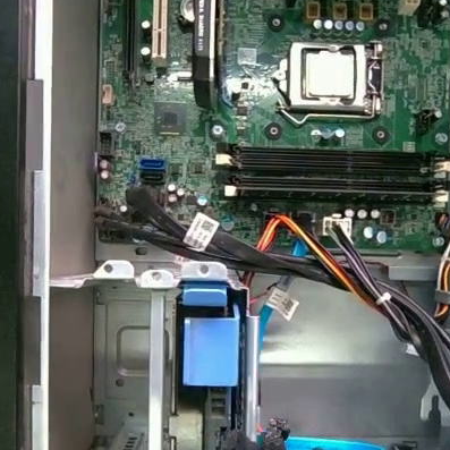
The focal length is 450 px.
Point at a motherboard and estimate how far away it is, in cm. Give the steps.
Position in the image: (253, 109)
Endpoints: (99, 122), (449, 125)
Apparent size = √((449 − 99)² + (125 − 122)²) = 350 px
Physical size ≈ 24.4 cm
Depth = focal length × physical size / apparent size = 450 × 24.4 / 350 = 31.4 cm
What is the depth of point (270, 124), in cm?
30.8
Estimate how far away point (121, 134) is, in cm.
30.5
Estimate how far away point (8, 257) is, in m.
0.151
